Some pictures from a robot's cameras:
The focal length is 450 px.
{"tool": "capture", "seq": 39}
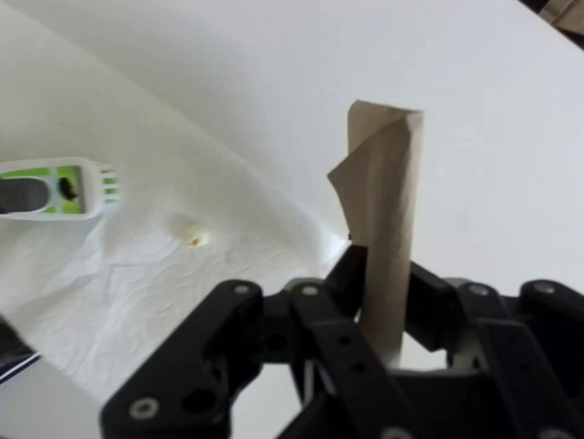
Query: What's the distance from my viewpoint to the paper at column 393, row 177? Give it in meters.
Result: 0.122 meters
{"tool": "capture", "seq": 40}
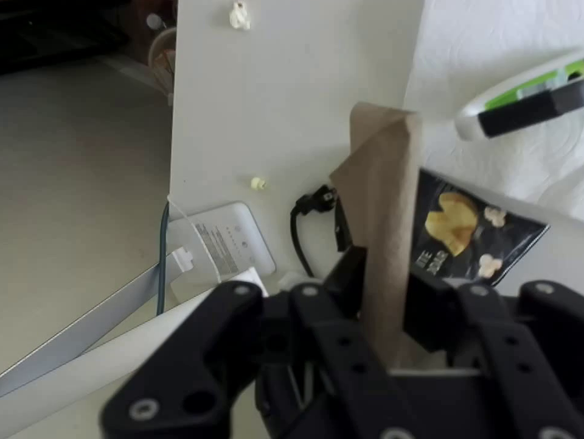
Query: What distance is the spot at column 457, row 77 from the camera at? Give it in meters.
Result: 0.373 meters
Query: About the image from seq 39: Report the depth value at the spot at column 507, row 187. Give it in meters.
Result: 0.249 meters
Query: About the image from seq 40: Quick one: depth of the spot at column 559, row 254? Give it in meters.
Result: 0.400 meters
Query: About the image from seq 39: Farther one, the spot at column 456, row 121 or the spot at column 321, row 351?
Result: the spot at column 456, row 121
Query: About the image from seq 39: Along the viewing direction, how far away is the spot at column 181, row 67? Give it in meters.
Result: 0.281 meters
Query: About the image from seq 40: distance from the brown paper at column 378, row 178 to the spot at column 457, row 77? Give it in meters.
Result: 0.272 meters
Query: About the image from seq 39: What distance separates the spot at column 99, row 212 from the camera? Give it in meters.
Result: 0.278 meters
